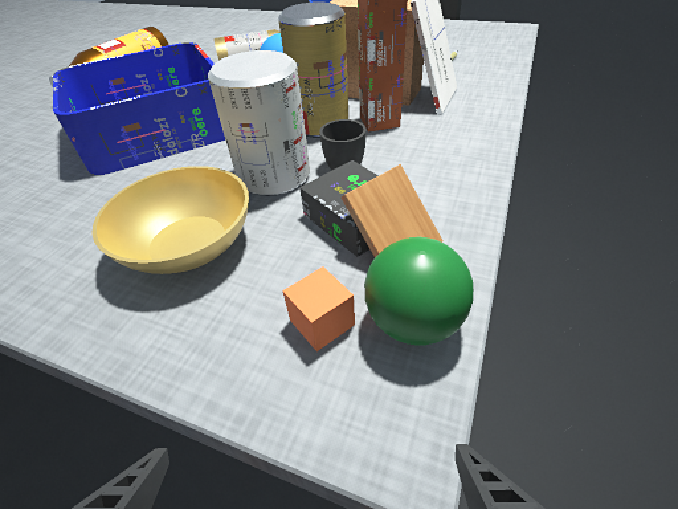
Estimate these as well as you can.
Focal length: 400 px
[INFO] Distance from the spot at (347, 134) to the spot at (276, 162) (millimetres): 93
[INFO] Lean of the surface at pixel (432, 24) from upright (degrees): 20
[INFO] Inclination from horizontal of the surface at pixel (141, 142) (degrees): 90
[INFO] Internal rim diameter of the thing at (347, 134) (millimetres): 40
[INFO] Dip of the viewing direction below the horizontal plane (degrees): 45
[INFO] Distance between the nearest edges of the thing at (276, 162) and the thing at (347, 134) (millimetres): 14
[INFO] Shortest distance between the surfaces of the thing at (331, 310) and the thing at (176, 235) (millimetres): 66
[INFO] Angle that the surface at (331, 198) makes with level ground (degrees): 0
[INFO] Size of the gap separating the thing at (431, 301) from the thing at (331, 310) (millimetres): 7
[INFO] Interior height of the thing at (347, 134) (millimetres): 37
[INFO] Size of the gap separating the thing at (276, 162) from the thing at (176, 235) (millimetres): 19
